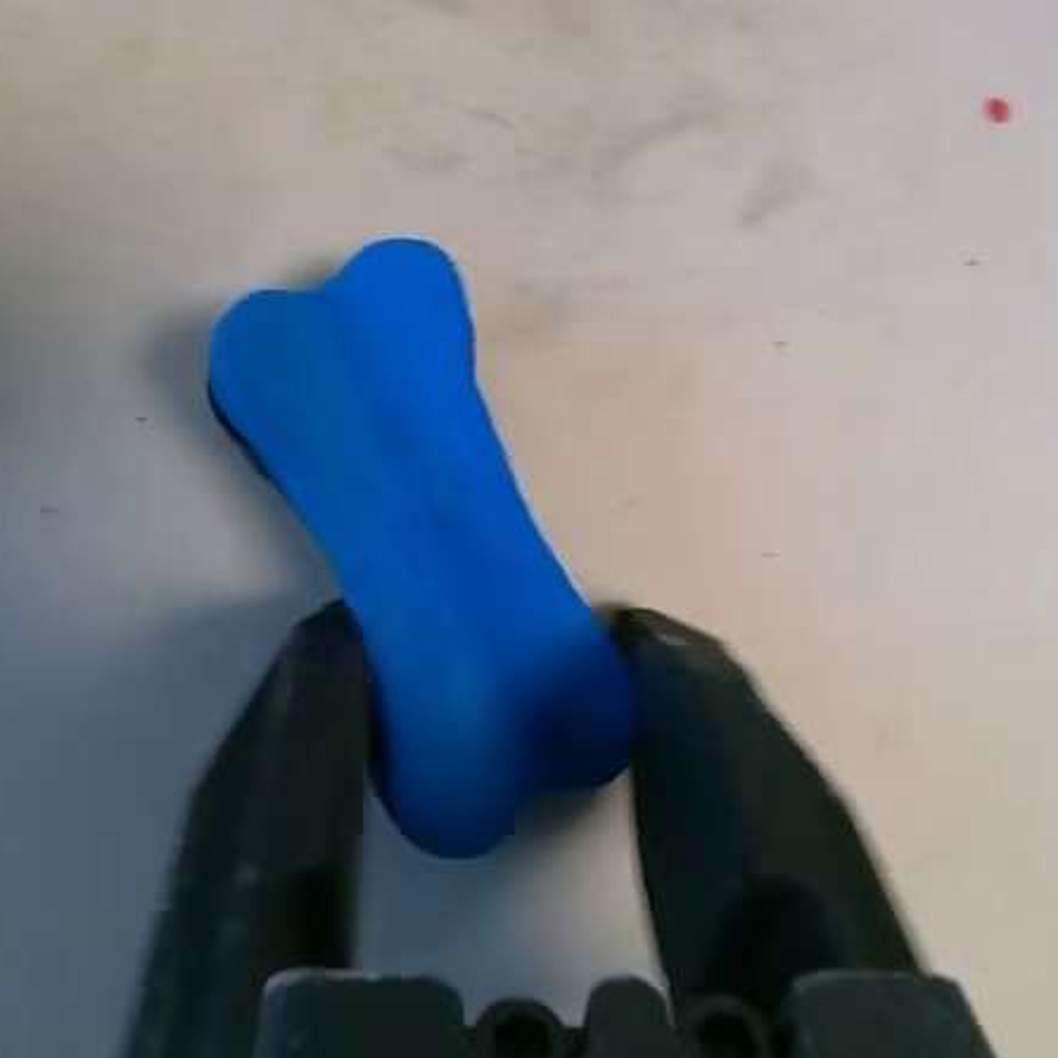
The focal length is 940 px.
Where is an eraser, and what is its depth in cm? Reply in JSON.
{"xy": [421, 508], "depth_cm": 11.7}
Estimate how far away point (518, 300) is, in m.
0.139
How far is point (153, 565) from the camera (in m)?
0.131
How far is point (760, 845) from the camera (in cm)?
7.8
